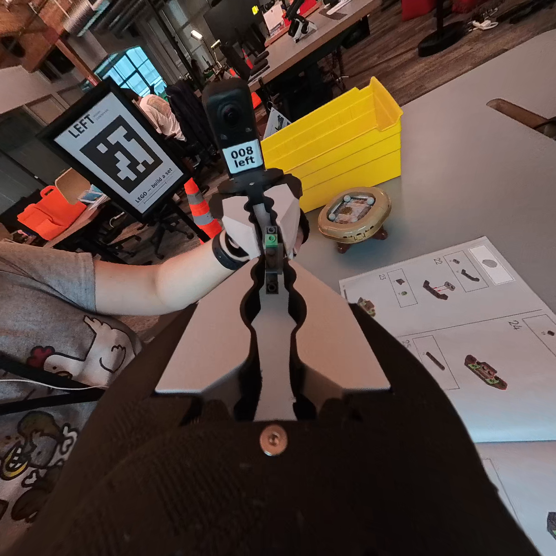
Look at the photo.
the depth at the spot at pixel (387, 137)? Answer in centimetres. 35.1 cm.
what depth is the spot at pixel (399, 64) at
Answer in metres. Estimated at 2.479 m.
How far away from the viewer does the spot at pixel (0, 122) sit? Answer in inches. About 166.6 in.
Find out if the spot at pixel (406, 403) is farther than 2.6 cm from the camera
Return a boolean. true
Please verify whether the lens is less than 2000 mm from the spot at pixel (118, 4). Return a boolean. false
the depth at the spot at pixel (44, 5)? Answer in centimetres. About 409.0 cm from the camera.
